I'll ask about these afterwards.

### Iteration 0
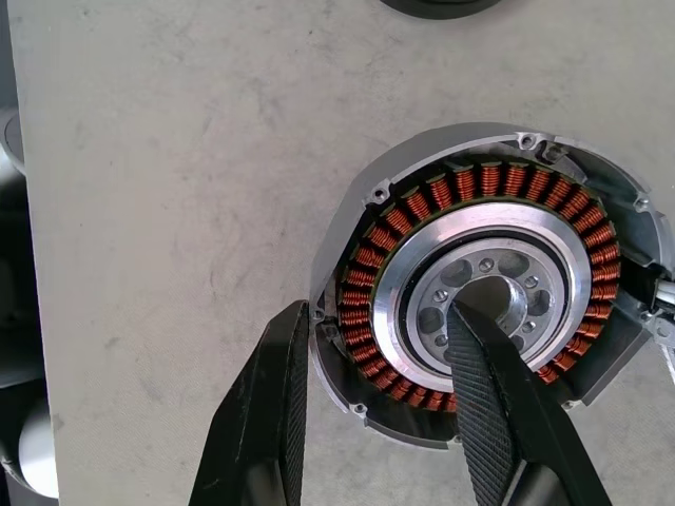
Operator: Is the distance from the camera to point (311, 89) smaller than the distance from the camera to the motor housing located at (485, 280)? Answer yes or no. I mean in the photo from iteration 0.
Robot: No

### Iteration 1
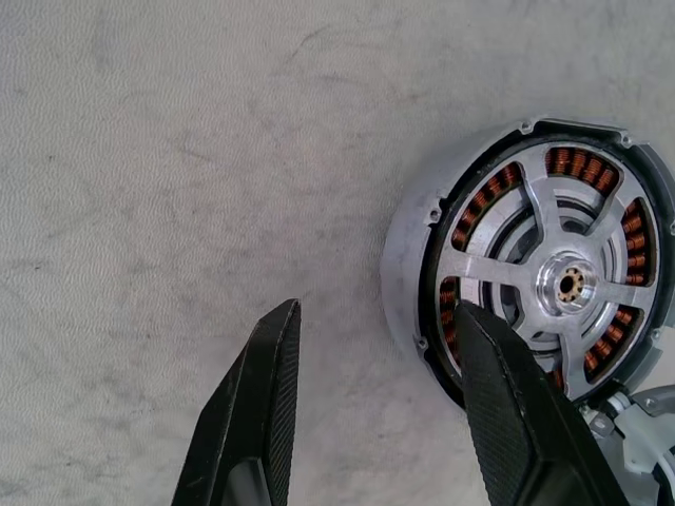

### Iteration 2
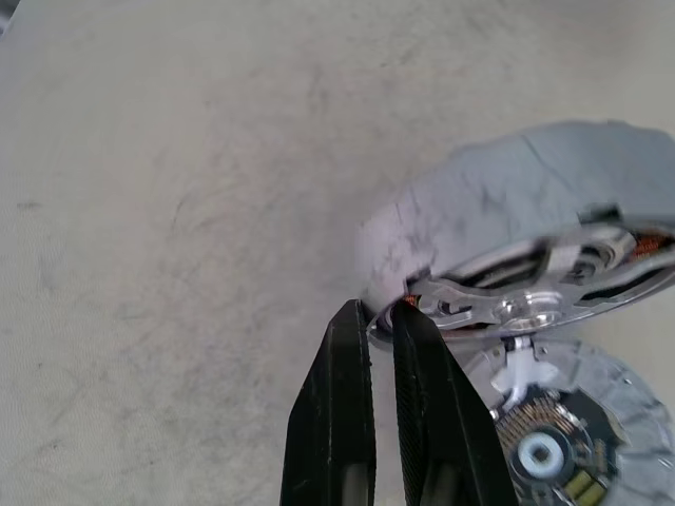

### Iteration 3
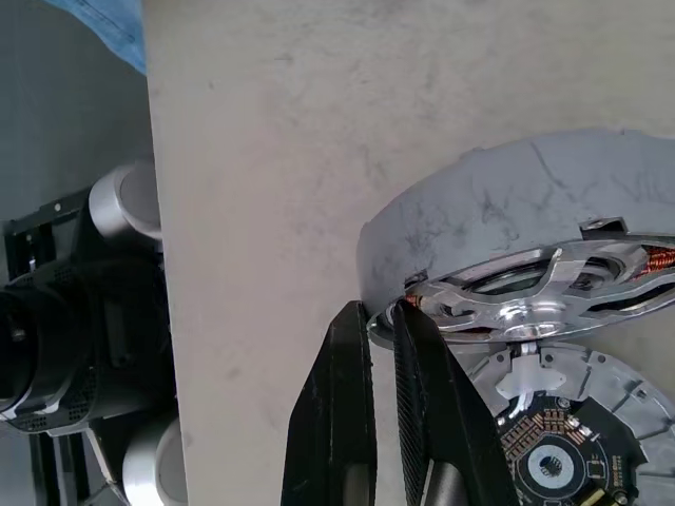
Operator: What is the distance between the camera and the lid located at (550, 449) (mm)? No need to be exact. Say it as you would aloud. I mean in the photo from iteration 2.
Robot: One hundred thirty-one millimetres
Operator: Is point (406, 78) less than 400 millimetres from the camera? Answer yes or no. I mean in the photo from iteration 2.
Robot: Yes
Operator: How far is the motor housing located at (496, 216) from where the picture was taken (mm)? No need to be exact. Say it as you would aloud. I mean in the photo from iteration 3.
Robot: Seventy millimetres
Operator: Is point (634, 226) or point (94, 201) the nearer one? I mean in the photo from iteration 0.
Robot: Point (634, 226)
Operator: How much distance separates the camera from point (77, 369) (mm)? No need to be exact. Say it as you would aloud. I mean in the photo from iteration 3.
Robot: Two hundred ninety-three millimetres
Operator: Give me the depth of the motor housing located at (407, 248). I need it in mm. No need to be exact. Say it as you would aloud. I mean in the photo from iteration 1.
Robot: One hundred seventeen millimetres
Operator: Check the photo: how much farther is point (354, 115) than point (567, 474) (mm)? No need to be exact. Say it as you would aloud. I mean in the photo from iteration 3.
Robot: Seventy-three millimetres
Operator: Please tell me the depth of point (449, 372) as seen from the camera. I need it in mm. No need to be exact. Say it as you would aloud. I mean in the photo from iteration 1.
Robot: One hundred nine millimetres
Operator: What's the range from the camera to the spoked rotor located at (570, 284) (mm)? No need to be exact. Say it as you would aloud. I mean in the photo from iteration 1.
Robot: One hundred twenty-one millimetres
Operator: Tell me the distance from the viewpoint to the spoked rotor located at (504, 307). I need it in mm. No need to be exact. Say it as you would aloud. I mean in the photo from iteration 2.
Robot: One hundred fourteen millimetres
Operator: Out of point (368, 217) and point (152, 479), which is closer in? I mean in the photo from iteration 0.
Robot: Point (368, 217)
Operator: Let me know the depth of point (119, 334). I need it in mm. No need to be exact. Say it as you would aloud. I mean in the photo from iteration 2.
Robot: One hundred fifty-one millimetres
